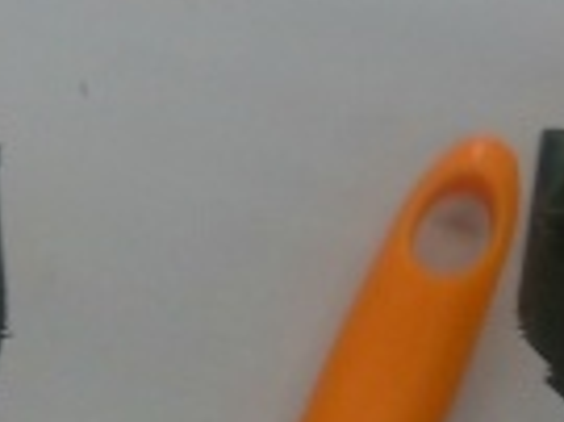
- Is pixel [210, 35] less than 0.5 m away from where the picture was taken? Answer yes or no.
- yes
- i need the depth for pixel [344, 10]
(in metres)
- 0.235 m
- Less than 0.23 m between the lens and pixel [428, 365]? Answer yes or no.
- yes
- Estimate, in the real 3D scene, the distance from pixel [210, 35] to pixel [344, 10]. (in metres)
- 0.035 m
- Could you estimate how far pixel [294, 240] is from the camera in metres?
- 0.204 m
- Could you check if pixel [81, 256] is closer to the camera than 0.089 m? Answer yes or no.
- no
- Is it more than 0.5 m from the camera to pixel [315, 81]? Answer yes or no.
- no
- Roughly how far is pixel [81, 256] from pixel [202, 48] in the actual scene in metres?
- 0.064 m
